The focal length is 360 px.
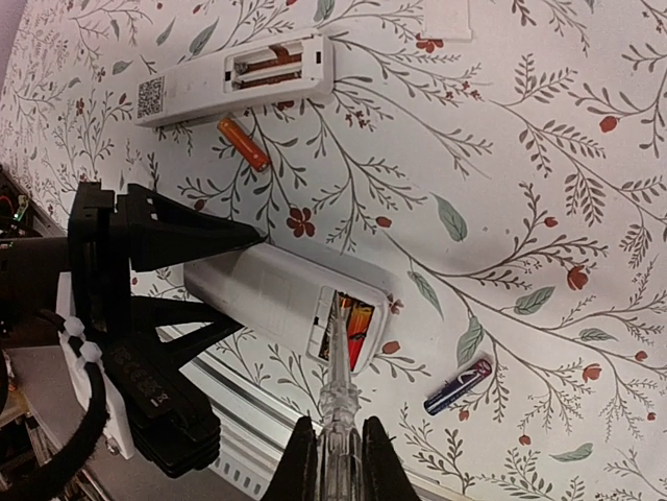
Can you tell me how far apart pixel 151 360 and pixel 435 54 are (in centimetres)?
18.8

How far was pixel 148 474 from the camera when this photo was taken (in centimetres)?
32.8

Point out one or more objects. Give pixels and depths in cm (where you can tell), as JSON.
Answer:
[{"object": "floral table", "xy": [584, 157], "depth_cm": 14.1}, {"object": "clear stick", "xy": [337, 397]}]

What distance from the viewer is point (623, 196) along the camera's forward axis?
0.446 feet

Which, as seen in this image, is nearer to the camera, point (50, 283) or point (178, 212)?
point (50, 283)

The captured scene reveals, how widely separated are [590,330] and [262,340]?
198 mm

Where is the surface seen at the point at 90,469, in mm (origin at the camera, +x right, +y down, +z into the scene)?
(-411, 369, 419)

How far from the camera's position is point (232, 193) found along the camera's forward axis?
21.7cm

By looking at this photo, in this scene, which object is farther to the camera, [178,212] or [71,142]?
[71,142]

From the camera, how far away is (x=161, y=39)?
0.736 ft

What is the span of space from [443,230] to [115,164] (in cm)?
26.5

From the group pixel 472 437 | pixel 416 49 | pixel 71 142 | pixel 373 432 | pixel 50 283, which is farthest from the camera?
pixel 71 142

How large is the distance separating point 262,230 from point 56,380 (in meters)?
0.458

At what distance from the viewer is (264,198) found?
209mm

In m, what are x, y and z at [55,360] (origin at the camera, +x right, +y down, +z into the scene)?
(-0.393, 0.157, 0.377)

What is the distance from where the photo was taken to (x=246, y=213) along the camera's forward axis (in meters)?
0.215

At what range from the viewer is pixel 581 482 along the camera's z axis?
159 mm

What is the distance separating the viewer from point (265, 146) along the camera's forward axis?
20.4cm
